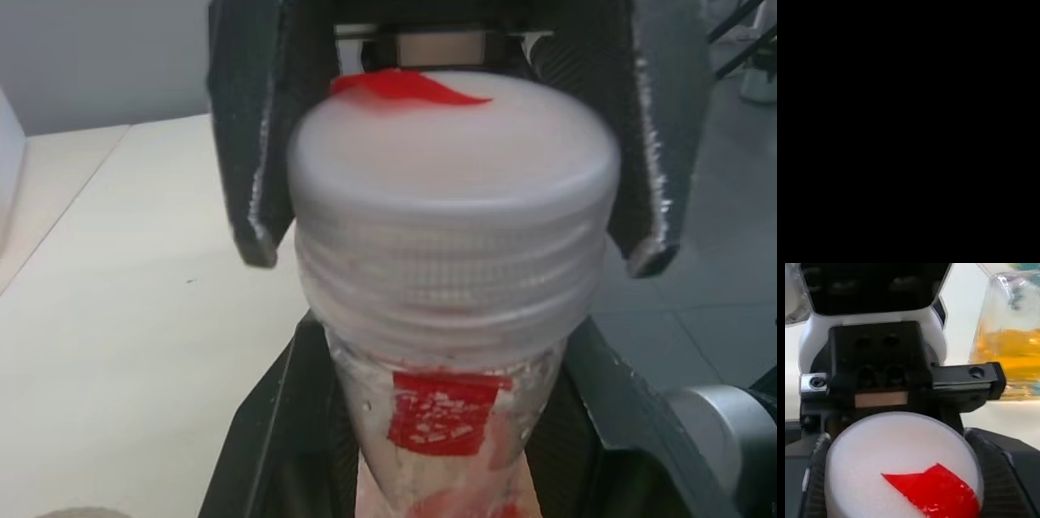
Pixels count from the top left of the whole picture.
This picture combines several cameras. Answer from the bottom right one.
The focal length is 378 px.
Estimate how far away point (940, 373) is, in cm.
13.5
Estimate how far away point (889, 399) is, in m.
0.131
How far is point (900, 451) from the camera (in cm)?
8.9
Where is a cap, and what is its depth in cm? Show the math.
Location: (901, 487)
Edges: (826, 499), (982, 499)
Size in pixels = 982 - 826 = 156 px
Actual size ~ 3.4 cm
Depth = focal length * actual size / size in pixels = 378 * 3.4 / 156 = 8.2 cm
